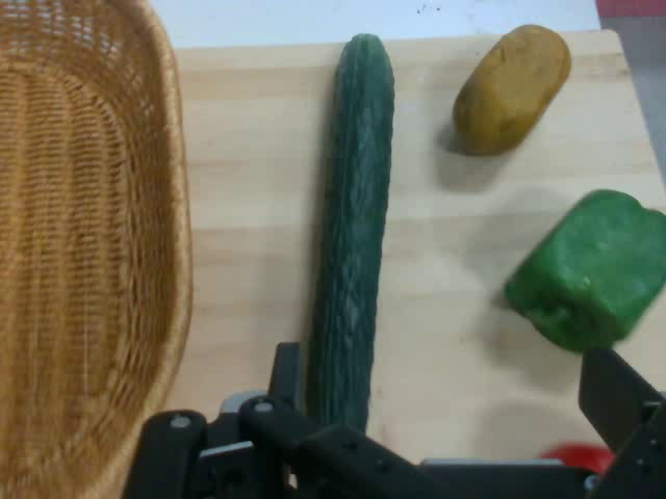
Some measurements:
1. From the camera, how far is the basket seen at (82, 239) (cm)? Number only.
38.0
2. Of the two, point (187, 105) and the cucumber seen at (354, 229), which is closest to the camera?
cucumber seen at (354, 229)
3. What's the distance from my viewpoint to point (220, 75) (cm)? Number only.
43.4
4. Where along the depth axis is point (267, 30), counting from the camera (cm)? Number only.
45.3
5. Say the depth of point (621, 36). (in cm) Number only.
48.8
